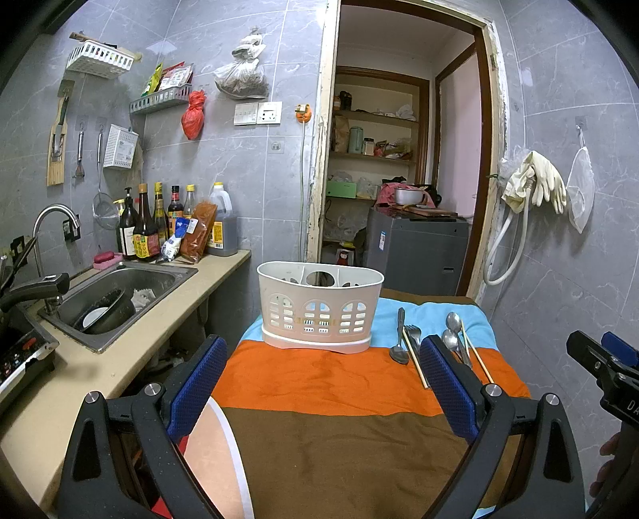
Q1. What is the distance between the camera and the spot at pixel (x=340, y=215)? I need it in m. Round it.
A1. Close to 2.02 meters.

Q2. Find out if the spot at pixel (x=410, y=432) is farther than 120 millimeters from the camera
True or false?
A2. True

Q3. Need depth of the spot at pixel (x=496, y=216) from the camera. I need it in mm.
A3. The camera is 783 millimeters from the spot at pixel (x=496, y=216).

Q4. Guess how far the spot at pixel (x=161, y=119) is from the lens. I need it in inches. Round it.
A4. Roughly 28 inches.

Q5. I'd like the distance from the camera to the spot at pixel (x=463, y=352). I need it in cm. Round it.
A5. Roughly 38 centimeters from the viewpoint.

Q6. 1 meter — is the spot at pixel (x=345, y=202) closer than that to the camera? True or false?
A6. False

